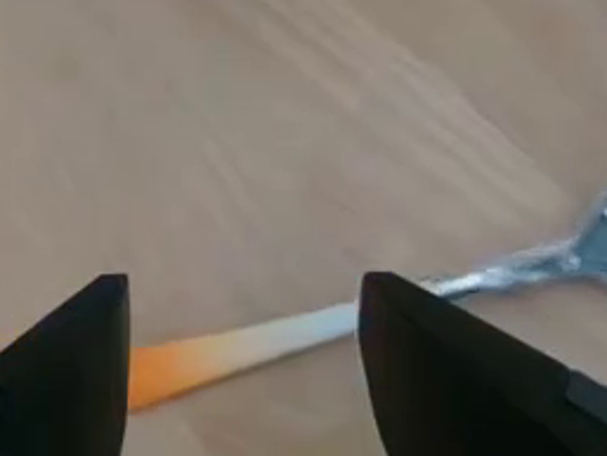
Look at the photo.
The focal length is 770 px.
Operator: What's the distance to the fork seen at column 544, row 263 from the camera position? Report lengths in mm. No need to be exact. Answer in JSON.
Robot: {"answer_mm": 167}
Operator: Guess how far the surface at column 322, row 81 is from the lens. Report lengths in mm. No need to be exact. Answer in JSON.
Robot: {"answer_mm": 184}
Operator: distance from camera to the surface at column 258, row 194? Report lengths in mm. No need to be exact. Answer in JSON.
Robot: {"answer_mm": 182}
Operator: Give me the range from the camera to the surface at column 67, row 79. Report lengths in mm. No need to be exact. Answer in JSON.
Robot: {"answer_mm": 195}
